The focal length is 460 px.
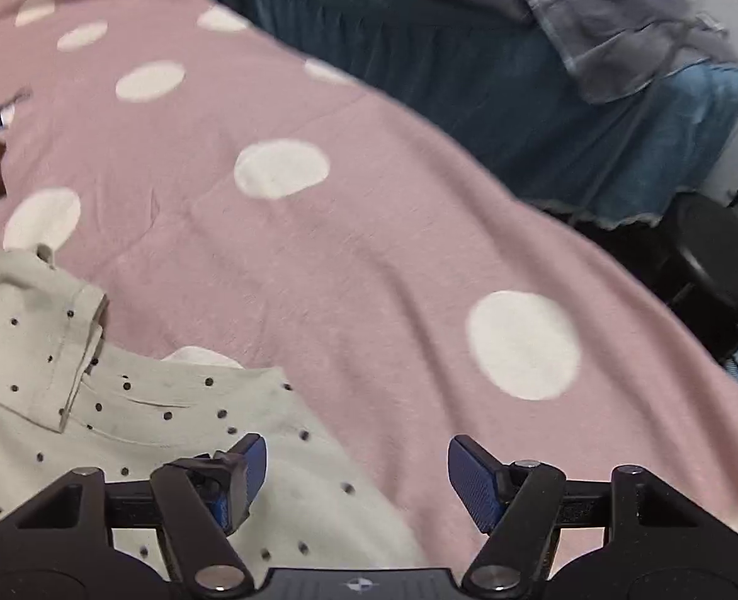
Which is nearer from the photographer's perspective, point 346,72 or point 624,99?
point 624,99

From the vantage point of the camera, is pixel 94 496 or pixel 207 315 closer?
pixel 94 496

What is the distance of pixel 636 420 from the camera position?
0.22 metres

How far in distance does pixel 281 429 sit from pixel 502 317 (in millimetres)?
136

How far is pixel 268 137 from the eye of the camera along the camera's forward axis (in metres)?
0.35

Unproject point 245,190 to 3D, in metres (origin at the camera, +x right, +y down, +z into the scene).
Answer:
(-0.084, -0.076, 0.308)

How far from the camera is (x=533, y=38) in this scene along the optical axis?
57.9 cm

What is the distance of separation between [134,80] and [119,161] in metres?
0.13

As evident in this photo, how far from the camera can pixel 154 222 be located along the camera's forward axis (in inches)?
11.26

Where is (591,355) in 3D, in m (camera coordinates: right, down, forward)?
(0.127, 0.030, 0.244)

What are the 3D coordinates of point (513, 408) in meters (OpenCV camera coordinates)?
(0.073, 0.054, 0.224)

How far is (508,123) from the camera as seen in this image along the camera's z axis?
717mm

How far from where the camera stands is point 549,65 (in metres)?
0.59

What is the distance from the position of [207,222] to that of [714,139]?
0.94m

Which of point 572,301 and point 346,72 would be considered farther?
point 346,72

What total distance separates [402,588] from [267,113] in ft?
1.25

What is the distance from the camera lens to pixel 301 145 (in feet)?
1.12

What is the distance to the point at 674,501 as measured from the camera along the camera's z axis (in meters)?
0.07

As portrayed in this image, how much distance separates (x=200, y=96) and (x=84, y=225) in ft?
0.56

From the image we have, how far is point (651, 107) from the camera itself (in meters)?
0.57

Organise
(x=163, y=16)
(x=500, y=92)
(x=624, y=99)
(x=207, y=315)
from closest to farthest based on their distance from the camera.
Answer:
1. (x=207, y=315)
2. (x=163, y=16)
3. (x=624, y=99)
4. (x=500, y=92)

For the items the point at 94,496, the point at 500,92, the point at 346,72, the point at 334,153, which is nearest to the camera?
the point at 94,496

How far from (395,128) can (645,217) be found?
0.60 m
